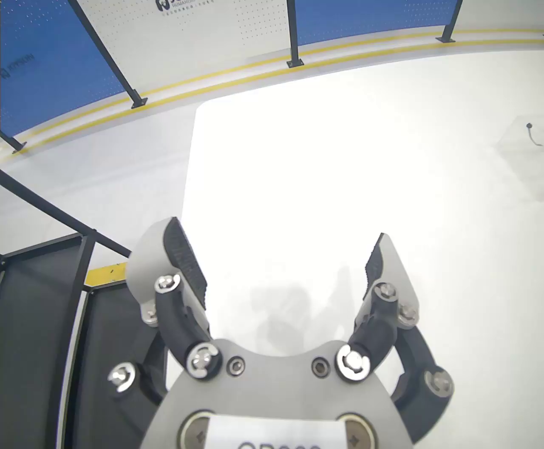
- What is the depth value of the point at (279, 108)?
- Approximately 0.344 m
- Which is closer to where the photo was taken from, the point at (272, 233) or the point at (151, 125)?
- The point at (272, 233)
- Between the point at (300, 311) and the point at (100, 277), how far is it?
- Approximately 1.162 m
